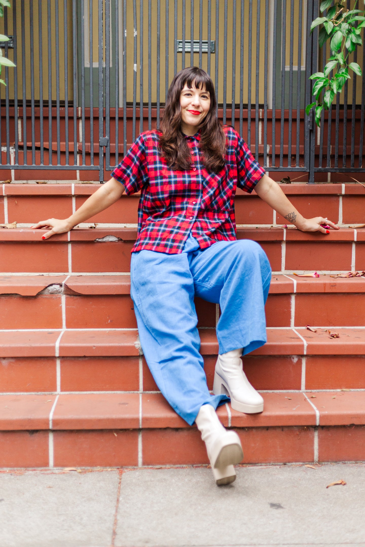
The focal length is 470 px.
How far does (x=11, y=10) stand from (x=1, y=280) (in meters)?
2.41

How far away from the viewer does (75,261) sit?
2.50 meters

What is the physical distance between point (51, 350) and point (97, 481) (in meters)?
0.59

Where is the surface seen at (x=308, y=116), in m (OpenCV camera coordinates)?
(0.77, -0.96, 2.88)

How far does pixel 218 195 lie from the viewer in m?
2.25

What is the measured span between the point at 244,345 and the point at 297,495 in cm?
56

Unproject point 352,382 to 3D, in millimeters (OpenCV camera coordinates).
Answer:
(767, 494, 2141)

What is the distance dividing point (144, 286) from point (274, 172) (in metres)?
1.70

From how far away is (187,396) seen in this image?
1.79m

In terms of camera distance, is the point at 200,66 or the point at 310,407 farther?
the point at 200,66

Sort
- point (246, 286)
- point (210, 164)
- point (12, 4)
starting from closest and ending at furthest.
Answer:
point (246, 286) → point (210, 164) → point (12, 4)

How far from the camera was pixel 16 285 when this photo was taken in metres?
2.23

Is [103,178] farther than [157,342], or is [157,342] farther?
[103,178]

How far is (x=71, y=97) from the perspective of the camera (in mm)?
3951

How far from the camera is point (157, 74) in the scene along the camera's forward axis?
2.91 metres

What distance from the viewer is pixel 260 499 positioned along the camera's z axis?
1.64m

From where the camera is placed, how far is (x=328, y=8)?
9.27ft

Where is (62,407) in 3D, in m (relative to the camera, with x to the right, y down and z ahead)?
(-0.49, 0.54, 1.92)

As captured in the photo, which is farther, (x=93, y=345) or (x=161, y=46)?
(x=161, y=46)

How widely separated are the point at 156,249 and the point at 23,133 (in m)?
1.44

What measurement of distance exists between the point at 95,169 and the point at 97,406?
1.53 m

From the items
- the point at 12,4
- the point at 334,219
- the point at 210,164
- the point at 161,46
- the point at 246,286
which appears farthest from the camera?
the point at 161,46

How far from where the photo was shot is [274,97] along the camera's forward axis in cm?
299
